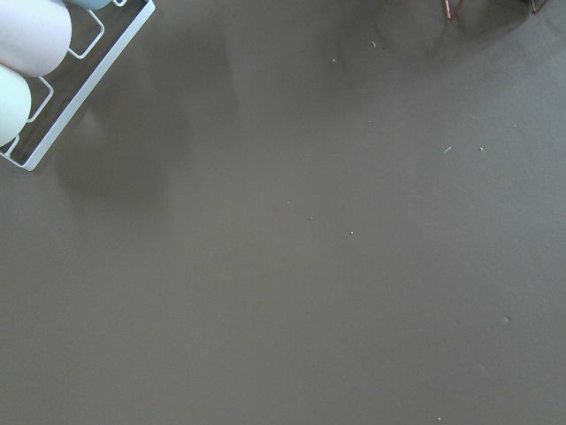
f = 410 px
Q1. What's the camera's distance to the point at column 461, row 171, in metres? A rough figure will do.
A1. 0.40

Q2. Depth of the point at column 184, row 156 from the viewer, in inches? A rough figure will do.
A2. 17

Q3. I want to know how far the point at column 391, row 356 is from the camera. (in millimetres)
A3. 372

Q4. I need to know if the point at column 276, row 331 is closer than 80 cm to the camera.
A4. yes

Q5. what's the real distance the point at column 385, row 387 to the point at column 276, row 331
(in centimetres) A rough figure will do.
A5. 11

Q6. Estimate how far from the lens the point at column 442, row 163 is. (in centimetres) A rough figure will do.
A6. 40

